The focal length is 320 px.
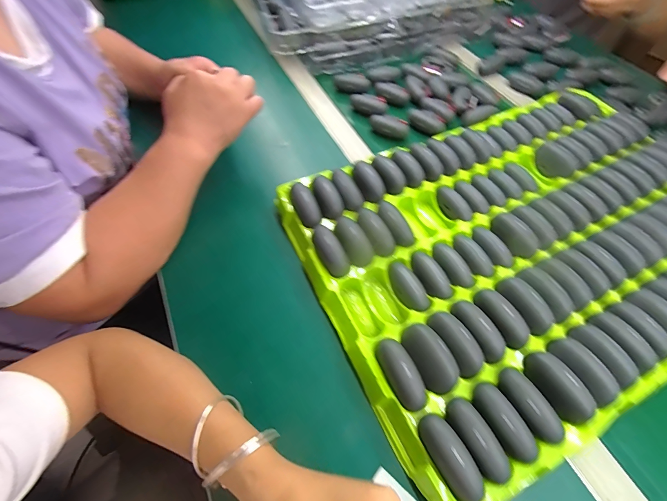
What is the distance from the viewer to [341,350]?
0.33 metres

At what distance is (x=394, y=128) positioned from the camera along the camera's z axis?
52.6 centimetres

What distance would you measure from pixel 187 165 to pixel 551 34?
813 mm

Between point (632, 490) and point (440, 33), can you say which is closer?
point (632, 490)

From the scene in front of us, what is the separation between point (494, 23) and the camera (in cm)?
68.9

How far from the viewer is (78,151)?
1.181ft

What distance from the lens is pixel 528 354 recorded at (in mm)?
317

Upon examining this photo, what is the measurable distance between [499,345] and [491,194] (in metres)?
0.23

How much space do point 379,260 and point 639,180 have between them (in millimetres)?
391

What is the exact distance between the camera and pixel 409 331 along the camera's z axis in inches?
12.85

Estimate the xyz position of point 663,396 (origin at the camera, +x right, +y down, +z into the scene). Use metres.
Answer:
(0.611, 0.270, 0.593)

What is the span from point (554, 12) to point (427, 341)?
0.99 metres

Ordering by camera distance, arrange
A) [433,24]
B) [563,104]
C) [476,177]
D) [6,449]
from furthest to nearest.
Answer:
[433,24]
[563,104]
[476,177]
[6,449]

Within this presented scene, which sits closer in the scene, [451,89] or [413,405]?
[413,405]

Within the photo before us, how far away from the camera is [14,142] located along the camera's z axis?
280 mm

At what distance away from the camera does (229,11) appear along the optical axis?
88.7 centimetres

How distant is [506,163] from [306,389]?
42.0cm

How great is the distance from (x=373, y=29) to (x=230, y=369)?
2.042ft

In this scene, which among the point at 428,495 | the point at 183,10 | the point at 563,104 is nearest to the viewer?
the point at 428,495

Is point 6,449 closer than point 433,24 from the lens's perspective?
Yes

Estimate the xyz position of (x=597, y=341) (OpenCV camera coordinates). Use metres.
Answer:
(0.262, 0.090, 0.318)

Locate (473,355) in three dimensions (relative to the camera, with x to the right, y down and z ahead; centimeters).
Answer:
(13.4, 10.1, 30.7)

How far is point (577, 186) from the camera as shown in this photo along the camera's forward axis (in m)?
0.44
